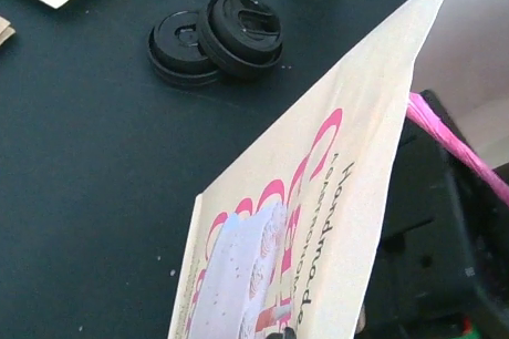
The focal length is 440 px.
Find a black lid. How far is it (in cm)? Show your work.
Location: (180, 63)
Endpoints: (166, 17), (193, 85)
Apparent size = sqrt((193 - 166)^2 + (85 - 17)^2) = 73 px
Physical size ≈ 7.5 cm
Distance = focal length * physical size / apparent size = 440 * 7.5 / 73 = 45.2 cm
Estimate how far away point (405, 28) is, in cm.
10.5
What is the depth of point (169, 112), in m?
0.420
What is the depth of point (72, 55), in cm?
43.4
